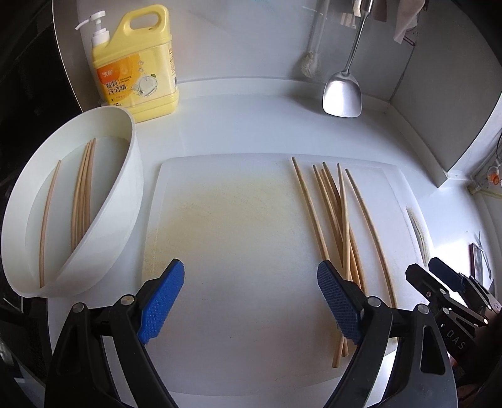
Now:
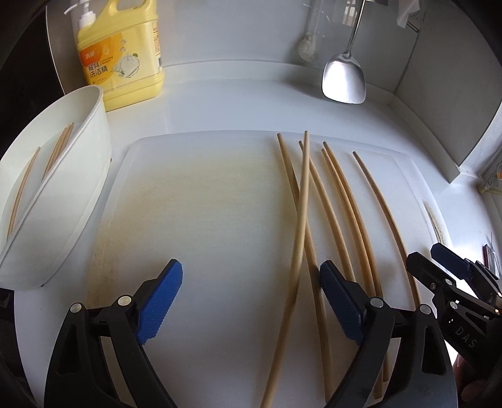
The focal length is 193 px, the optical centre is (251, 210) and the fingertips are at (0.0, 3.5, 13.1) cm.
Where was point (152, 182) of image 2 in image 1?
[190, 200]
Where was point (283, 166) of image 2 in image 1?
[299, 187]
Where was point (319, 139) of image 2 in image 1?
[320, 159]
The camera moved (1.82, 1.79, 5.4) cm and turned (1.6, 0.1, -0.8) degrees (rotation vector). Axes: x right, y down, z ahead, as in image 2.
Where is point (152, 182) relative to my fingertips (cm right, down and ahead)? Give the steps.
In image 1: (190, 200)
Lens distortion: too large to triangulate
Depth ≈ 15.4 cm
Right of the camera ≈ -8.7 cm
Down from the camera ≈ -2.4 cm
From the fingertips = (right, down, depth) − fingertips = (-8.7, -2.4, 15.4) − (0.0, 3.5, 13.1) = (-8.7, -5.9, 2.3) cm
Between the fingers? no
